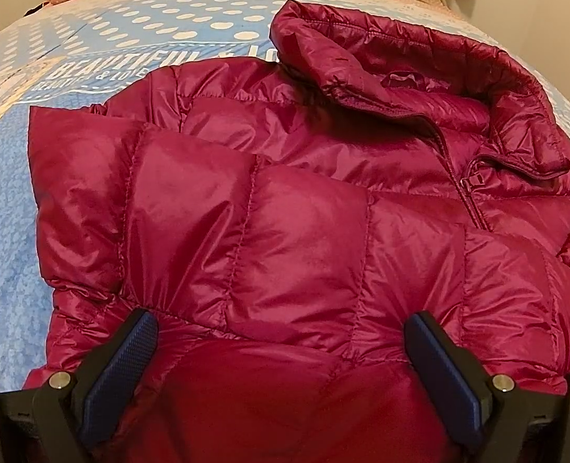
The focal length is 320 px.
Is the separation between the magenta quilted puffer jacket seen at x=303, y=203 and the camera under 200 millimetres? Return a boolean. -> True
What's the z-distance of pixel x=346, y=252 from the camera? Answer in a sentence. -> From the lens, pixel x=346, y=252 is about 110 millimetres away.
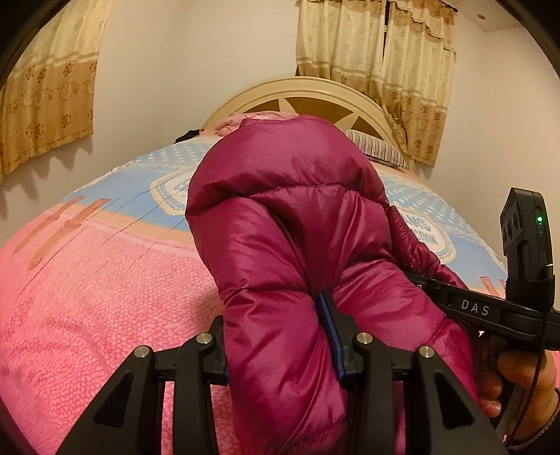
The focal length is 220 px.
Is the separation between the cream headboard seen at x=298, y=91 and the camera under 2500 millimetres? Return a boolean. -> True
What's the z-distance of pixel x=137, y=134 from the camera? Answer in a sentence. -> From the lens, pixel x=137, y=134 is about 1374 millimetres away.
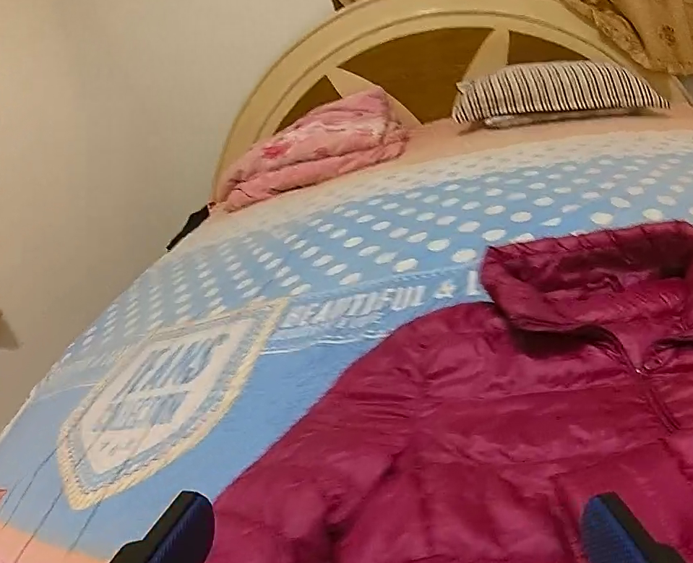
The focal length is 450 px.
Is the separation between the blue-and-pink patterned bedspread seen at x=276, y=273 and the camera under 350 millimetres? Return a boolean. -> False
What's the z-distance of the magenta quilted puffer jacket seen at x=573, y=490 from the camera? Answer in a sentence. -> From the lens, the magenta quilted puffer jacket seen at x=573, y=490 is about 191 millimetres away.
